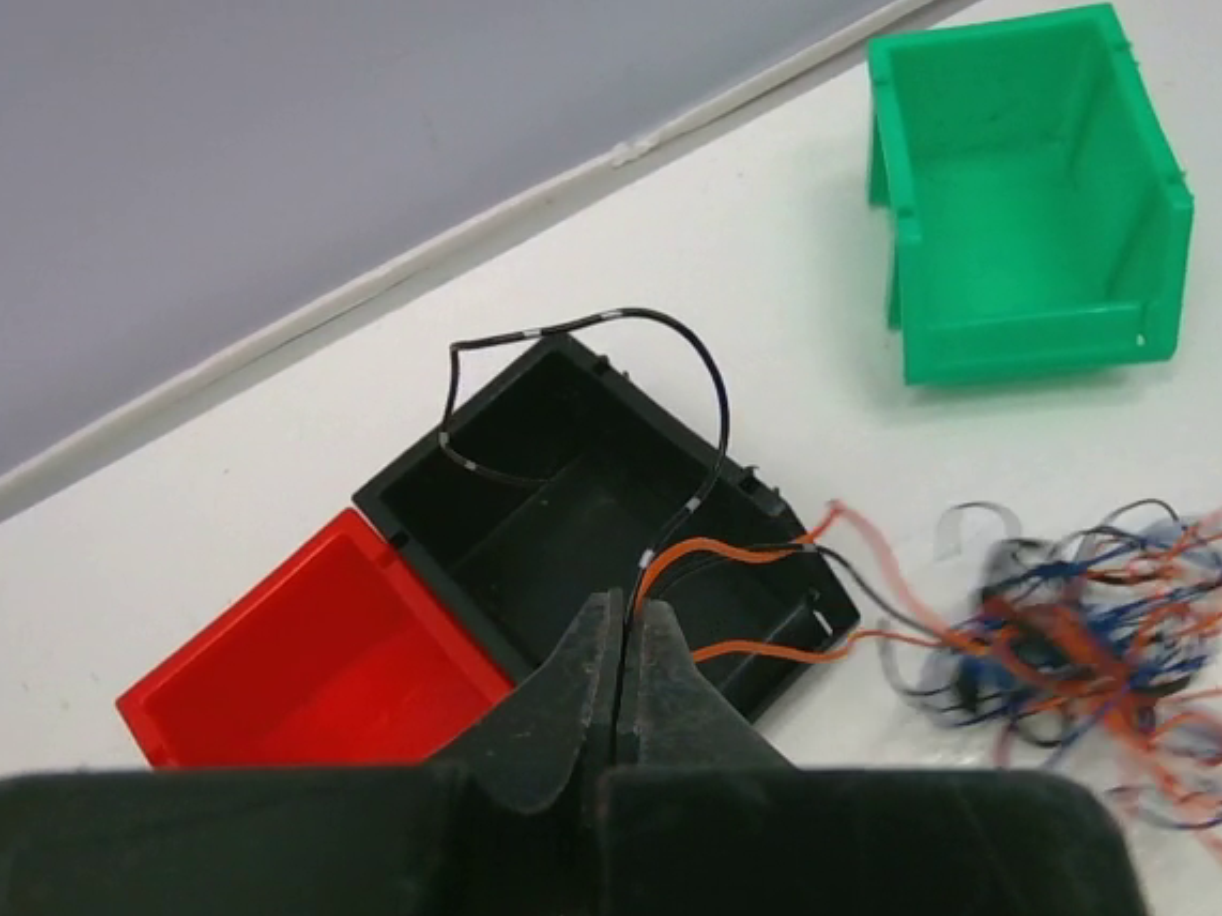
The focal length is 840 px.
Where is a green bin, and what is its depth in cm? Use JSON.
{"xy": [1028, 176], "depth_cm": 46.1}
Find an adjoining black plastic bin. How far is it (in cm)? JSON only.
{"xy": [510, 557], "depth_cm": 41.0}
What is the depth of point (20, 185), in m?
0.401
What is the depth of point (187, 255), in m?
0.467
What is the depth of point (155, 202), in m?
0.437
